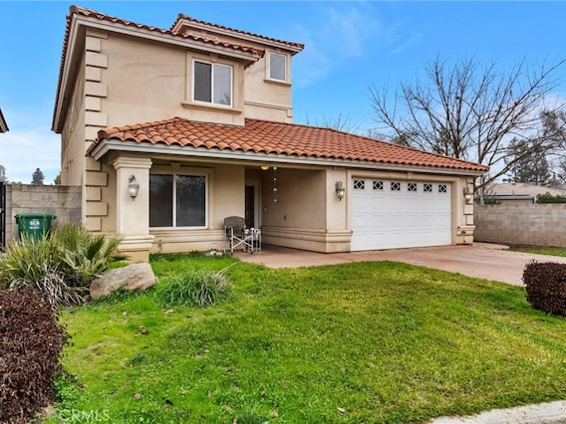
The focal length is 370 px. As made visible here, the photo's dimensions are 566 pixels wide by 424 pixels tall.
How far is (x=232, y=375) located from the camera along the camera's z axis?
361cm

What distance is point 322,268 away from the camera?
8906mm

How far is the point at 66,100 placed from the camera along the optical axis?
15.4 m

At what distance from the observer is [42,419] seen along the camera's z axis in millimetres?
2834

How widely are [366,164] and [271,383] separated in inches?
376

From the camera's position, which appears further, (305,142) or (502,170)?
(502,170)

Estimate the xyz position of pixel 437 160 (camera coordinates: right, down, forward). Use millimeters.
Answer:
(5853, -1941, 14125)

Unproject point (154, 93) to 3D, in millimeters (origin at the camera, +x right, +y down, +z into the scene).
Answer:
(-3895, -3617, 11151)

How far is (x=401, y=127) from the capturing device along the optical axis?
2476 cm

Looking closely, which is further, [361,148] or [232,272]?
[361,148]

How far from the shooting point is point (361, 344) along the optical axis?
436cm

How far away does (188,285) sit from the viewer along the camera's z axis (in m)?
6.11

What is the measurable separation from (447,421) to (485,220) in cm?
1685

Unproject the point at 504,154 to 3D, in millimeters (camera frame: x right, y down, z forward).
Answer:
(13342, -3452, 22582)

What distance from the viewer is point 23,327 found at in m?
3.15

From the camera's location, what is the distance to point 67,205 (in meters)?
11.0

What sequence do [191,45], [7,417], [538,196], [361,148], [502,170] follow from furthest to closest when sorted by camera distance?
[538,196]
[502,170]
[361,148]
[191,45]
[7,417]

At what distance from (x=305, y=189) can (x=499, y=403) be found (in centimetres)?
970

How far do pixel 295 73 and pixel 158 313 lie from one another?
778 inches

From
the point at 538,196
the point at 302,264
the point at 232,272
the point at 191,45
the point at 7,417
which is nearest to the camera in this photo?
the point at 7,417

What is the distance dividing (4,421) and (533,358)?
5.07 metres

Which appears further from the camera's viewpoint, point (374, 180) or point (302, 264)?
point (374, 180)

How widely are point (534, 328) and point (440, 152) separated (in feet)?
66.3
